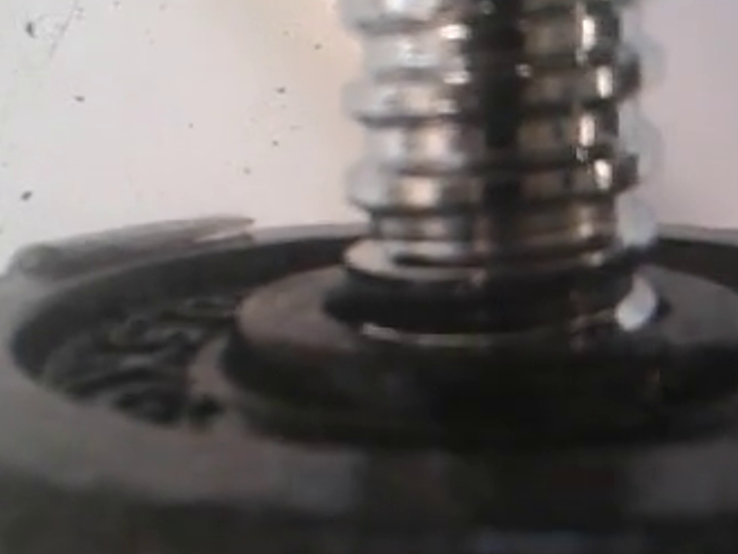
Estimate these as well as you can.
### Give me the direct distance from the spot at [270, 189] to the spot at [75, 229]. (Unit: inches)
1.2

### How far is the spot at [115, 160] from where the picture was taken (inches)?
7.1

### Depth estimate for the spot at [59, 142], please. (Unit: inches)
7.1

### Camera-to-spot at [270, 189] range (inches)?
7.2

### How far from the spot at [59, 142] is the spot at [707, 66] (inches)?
4.3

